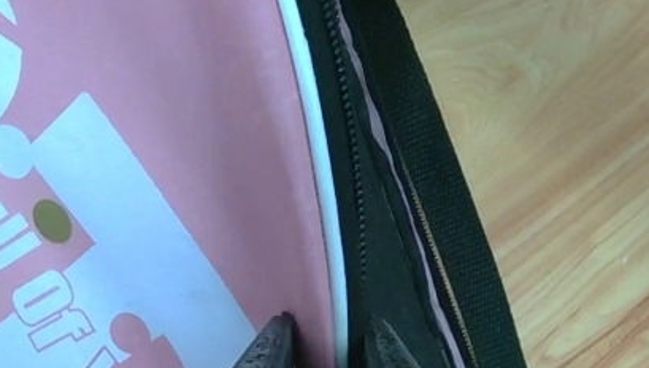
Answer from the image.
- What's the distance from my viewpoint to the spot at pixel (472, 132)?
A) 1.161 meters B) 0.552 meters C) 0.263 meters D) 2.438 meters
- C
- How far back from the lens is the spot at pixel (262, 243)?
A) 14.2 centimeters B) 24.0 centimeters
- A
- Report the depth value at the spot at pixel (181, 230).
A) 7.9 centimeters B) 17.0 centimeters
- B
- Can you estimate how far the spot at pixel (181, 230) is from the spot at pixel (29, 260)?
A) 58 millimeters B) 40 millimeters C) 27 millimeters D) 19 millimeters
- A
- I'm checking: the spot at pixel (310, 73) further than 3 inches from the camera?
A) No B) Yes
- B
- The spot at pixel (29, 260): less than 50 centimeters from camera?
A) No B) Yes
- B
